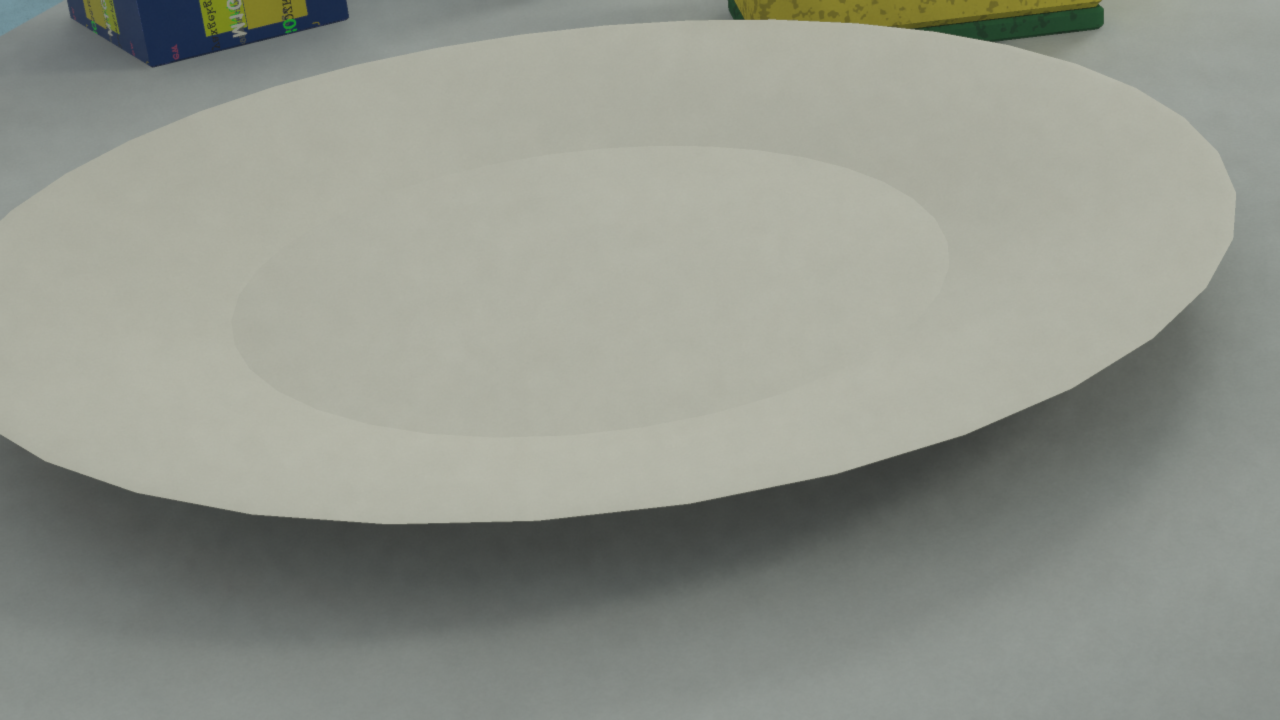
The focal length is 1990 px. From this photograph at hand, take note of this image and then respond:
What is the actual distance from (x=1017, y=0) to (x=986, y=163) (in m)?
0.117

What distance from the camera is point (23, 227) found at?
41.5 cm

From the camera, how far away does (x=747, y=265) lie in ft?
1.300

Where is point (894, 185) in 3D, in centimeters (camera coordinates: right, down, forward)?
(5.5, -3.8, 42.8)

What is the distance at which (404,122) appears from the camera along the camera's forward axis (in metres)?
0.476

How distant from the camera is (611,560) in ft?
1.007

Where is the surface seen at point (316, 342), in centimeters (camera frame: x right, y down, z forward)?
(-6.2, -0.3, 38.2)

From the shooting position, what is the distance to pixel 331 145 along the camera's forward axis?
0.466 m

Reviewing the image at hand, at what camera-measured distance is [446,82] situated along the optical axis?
490 mm

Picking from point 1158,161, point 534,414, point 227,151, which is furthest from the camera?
point 227,151

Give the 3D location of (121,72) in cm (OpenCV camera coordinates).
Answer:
(-15.1, -8.4, 57.8)

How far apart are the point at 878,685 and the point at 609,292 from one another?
138mm

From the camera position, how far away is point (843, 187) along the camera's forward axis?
16.92 inches

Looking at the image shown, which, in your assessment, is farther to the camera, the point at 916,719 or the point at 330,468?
the point at 330,468

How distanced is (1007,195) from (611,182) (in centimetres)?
9.1

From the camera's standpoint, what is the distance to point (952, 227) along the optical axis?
0.402m

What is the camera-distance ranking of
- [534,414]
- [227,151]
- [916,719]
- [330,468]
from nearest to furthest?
[916,719] < [330,468] < [534,414] < [227,151]

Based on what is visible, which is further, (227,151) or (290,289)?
(227,151)

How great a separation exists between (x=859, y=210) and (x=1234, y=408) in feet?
0.353

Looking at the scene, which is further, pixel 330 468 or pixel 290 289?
pixel 290 289

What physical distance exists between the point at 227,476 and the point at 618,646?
7.0cm

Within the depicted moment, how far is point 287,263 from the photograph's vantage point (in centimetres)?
42.0

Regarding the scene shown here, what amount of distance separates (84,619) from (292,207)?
156mm
